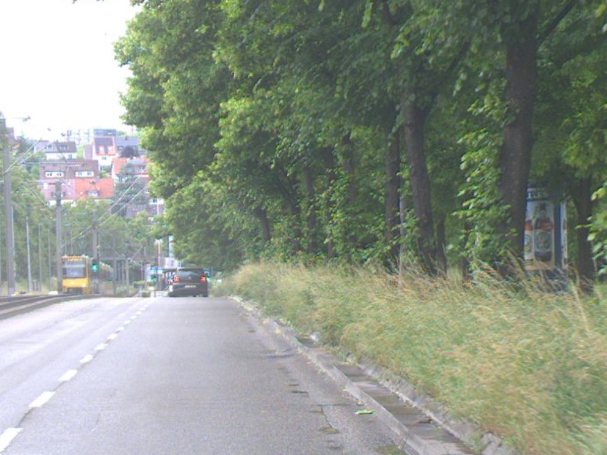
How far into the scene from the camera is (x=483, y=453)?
1919 cm

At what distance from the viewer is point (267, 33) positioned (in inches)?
1654

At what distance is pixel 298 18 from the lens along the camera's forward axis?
42782 millimetres

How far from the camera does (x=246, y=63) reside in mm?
43245

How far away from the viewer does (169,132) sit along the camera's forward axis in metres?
79.4

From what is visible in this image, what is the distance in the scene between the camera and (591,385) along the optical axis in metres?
15.6

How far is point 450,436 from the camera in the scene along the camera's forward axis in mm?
21260

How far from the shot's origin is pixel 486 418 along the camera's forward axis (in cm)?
2020
